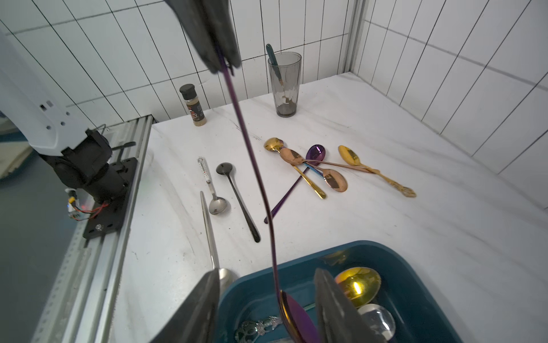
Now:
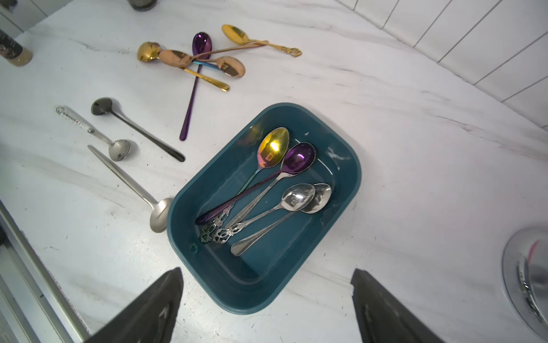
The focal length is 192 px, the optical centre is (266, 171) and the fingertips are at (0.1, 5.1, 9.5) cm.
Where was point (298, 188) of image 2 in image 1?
out of view
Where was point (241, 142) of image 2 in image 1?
[320, 258]
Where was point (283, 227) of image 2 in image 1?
out of view
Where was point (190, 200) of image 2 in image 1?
[247, 289]
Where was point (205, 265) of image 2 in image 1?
out of view
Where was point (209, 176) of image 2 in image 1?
[274, 277]
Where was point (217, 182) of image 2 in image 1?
[278, 285]
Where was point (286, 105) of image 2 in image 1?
[386, 249]
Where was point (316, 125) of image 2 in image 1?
[418, 291]
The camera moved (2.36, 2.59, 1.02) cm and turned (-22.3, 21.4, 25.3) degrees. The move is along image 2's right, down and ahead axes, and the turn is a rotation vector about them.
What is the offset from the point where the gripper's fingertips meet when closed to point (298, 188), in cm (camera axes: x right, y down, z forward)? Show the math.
Match in image 1: out of view, so can't triangulate
Depth by eye ≈ 29.0 cm
Right of the camera ≈ 4.9 cm
Down from the camera ≈ 2.4 cm
From the fingertips = (right, down, depth) - fingertips = (4.9, 2.4, 29.0) - (0.1, 5.1, 9.5) = (4.8, -2.7, 19.5) cm
Between the fingers? no
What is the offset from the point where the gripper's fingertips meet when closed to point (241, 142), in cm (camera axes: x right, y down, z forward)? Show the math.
Match in image 1: (320, 258)
Lens distortion: small, but non-square pixels can throw off triangulation
Depth by eye ≈ 27.6 cm
Right of the camera ≈ -3.5 cm
Down from the camera ≈ -3.9 cm
From the fingertips = (right, down, depth) - fingertips = (-3.5, -3.9, 27.6) - (0.1, 5.1, 9.5) = (-3.6, -9.0, 18.1) cm
Between the fingers? no
